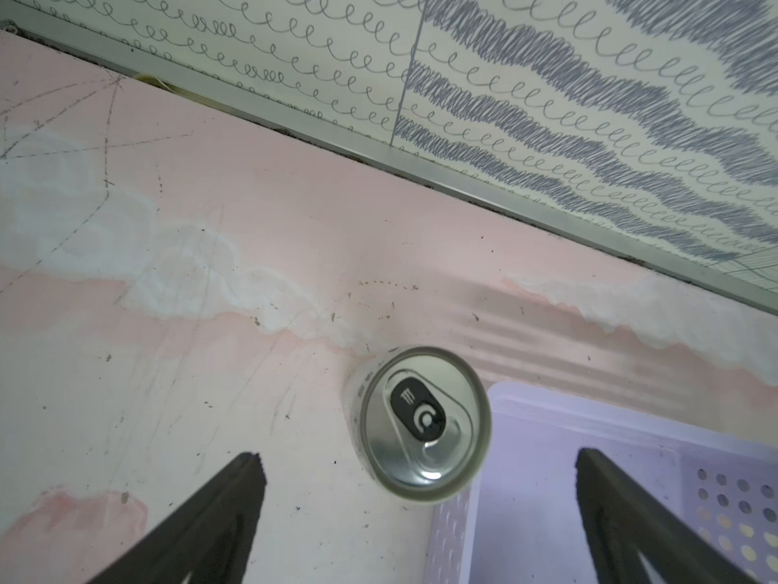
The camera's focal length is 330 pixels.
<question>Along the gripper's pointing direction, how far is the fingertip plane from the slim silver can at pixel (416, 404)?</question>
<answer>about 3.3 centimetres</answer>
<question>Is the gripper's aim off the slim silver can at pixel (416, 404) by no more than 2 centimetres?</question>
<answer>yes</answer>
